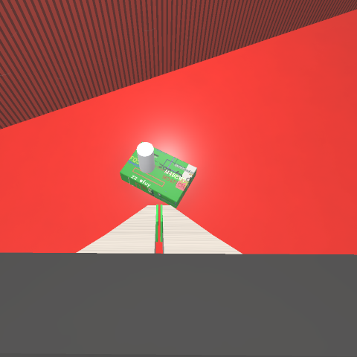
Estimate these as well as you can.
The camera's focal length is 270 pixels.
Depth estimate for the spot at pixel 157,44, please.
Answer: ~61.7 centimeters
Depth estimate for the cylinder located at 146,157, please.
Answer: ~36.6 centimeters
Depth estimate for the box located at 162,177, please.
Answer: ~40.6 centimeters
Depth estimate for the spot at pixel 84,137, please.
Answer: ~46.4 centimeters
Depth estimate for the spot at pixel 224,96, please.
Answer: ~51.7 centimeters
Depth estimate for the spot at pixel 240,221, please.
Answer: ~40.8 centimeters
